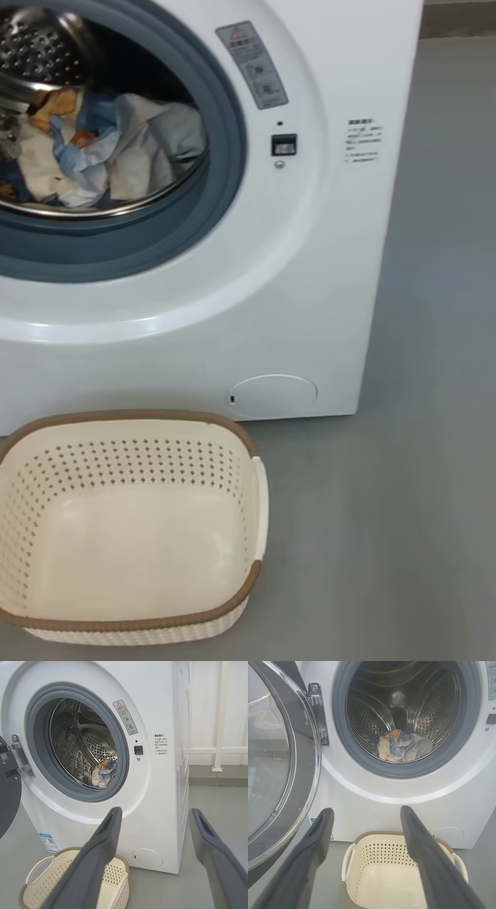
Question: Give the 3D distance separating the point at (172, 823) and the point at (151, 900). Tell me briefly.
Answer: Straight line: 263 millimetres.

Question: In this image, which is closer: the point at (94, 670) or the point at (4, 701)? Answer in a sentence.
Answer: The closer one is the point at (94, 670).

Question: Say how far the point at (144, 701) is from the point at (4, 701). Tell me briefly.
Answer: Straight line: 389 millimetres.

Question: Which one is more in the foreground, the point at (199, 745) or the point at (151, 900)? Tell me briefly.
Answer: Going with the point at (151, 900).

